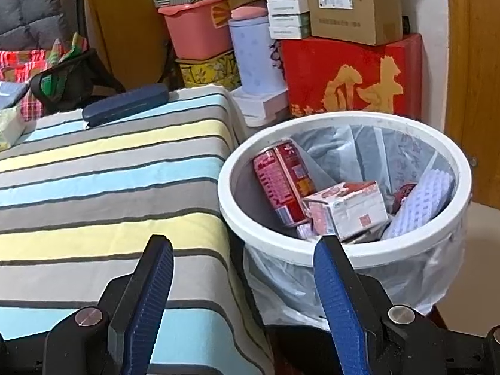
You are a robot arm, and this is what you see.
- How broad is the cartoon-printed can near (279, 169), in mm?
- around 48 mm
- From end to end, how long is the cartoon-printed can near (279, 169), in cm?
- around 8 cm
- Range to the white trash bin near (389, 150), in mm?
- around 409 mm
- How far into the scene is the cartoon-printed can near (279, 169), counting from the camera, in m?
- around 0.36 m
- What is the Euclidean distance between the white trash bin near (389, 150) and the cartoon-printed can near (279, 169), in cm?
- around 15 cm
